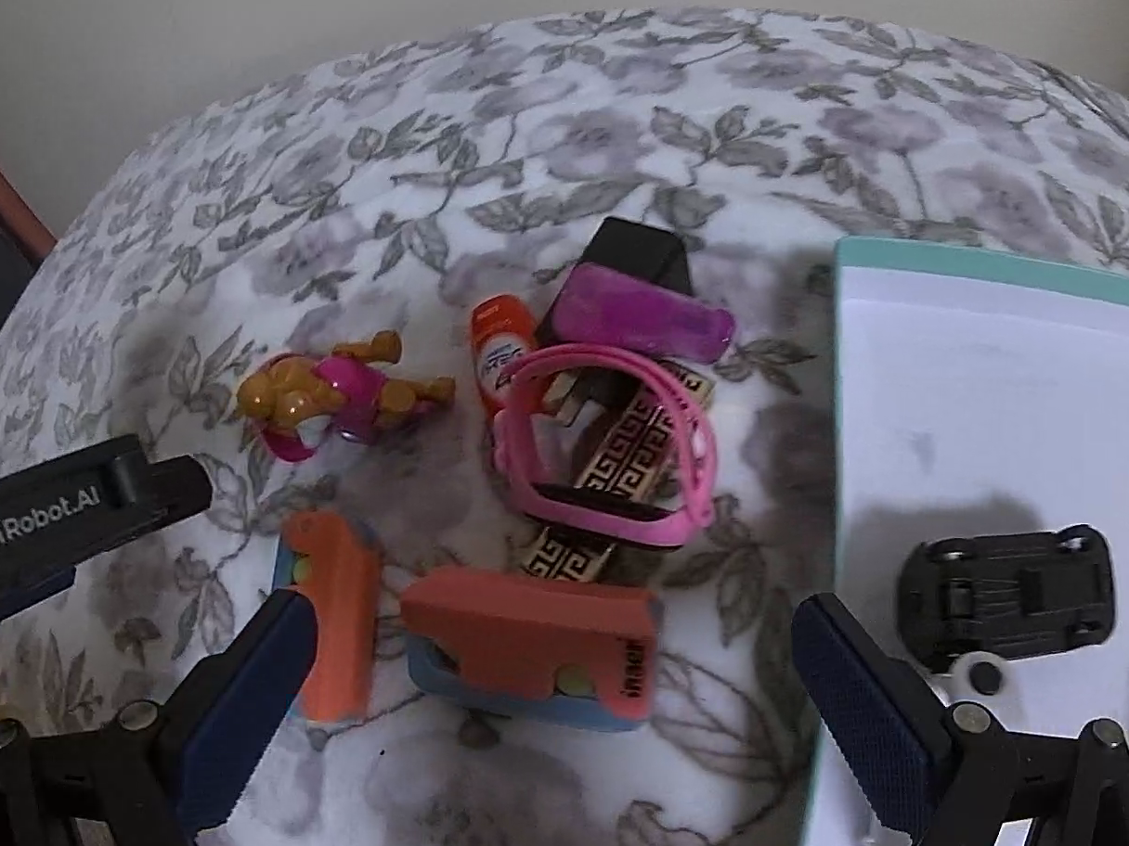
the spot where the purple tube located at (x=613, y=307) is: what camera-relative move (left/right, up/down, forward/back) gets the pink watch located at (x=562, y=504) there? Answer in cm.
Right by 1.2 cm, up by 4.9 cm and back by 0.8 cm.
Looking at the gripper camera image, is the pink watch wider than 2.4 cm? (Y/N)
Y.
